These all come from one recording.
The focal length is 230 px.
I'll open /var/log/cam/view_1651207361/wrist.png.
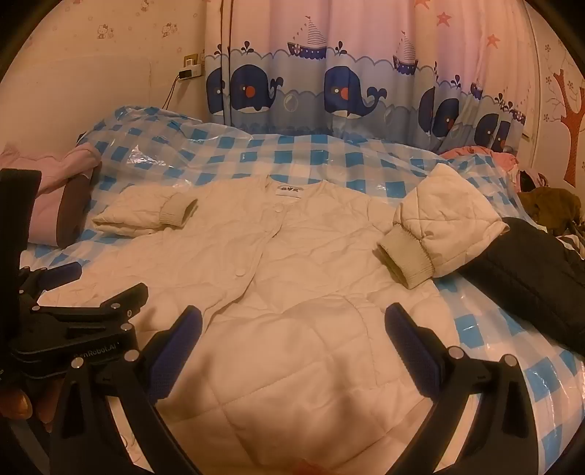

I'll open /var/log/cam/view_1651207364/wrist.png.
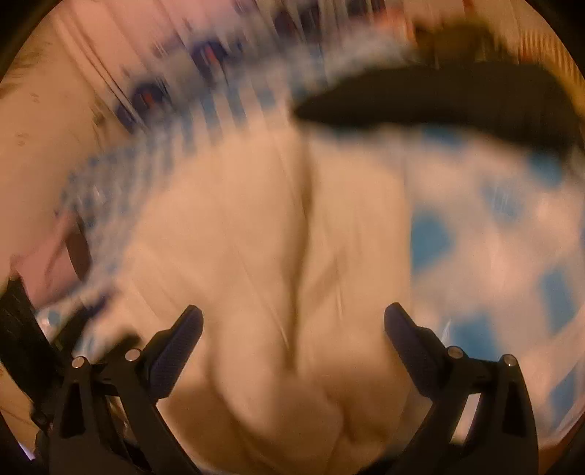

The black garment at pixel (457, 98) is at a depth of 0.196 meters.
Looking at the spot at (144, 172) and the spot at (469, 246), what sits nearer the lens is the spot at (469, 246).
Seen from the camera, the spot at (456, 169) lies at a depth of 0.198 meters.
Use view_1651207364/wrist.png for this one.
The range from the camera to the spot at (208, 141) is 0.710 meters.
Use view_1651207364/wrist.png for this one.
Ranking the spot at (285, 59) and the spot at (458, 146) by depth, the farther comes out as the spot at (285, 59).
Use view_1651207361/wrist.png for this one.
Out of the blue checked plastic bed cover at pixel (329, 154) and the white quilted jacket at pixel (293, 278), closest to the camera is the white quilted jacket.
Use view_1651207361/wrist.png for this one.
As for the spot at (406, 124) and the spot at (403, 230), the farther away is the spot at (406, 124).
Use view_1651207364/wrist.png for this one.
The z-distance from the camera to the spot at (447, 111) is 0.206 meters.
